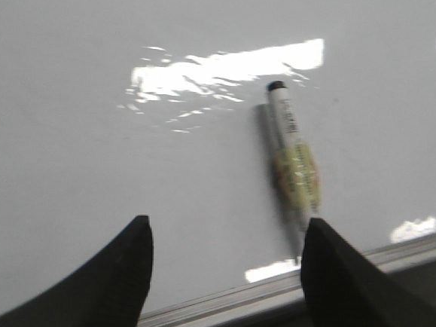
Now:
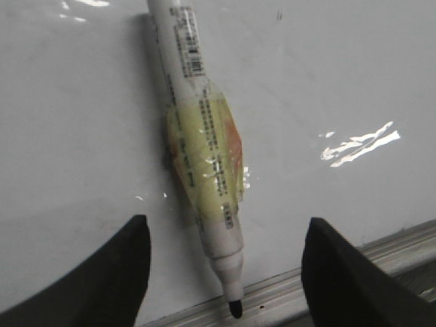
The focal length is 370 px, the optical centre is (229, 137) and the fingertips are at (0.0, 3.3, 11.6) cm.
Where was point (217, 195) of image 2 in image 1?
[307, 194]
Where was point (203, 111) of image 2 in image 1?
[298, 149]
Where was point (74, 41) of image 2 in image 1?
[228, 120]
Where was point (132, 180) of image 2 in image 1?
[254, 194]
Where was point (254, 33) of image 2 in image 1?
[322, 110]
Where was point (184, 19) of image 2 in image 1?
[287, 104]
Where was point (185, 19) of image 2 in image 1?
[288, 104]
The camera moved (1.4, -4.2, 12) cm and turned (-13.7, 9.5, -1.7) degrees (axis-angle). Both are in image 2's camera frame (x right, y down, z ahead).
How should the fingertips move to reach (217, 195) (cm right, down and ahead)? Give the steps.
In image 1: (307, 194)
Lens distortion: small
With the camera's turn undone = (307, 194) rotated by (13.7, -9.5, 1.7) degrees = (244, 106)
Disparity in y = 106 - 195 = -89 px
Pixels from centre = 106 - 137 = -31 px
Depth = (focal length * move down - pixels from centre * move ahead) / disparity = (370 * (-4.2) - (-31) * 12) / (-89) = (-1554 - (-372)) / (-89) = -1182 / (-89) = 13.3 cm
Right of the camera = (x - centre x) * depth / focal length = (217 - 229) * 13.3 / 370 = -0.4 cm
Down from the camera = (y - centre y) * depth / focal length = (195 - 137) * 13.3 / 370 = 2.1 cm
From the fingertips = (right, down, depth) - fingertips = (-0.4, 2.1, 13.3) - (0.0, 3.3, 11.6) = (-0.4, -1.2, 1.7) cm
Would the fingertips close on that exact spot? no
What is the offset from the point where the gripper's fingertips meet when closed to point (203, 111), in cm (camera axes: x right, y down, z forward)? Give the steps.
In image 1: (298, 149)
Lens distortion: small
With the camera's turn undone = (298, 149) rotated by (13.7, -9.5, 1.7) degrees = (237, 61)
Disparity in y = 61 - 111 = -50 px
Pixels from centre = 61 - 137 = -76 px
Depth = (focal length * move down - pixels from centre * move ahead) / disparity = (370 * (-4.2) - (-76) * 12) / (-50) = (-1554 - (-912)) / (-50) = -642 / (-50) = 12.8 cm
Right of the camera = (x - centre x) * depth / focal length = (203 - 229) * 12.8 / 370 = -0.9 cm
Down from the camera = (y - centre y) * depth / focal length = (111 - 137) * 12.8 / 370 = -0.9 cm
From the fingertips = (right, down, depth) - fingertips = (-0.9, -0.9, 12.8) - (0.0, 3.3, 11.6) = (-0.9, -4.2, 1.2) cm
Would the fingertips close on that exact spot? no
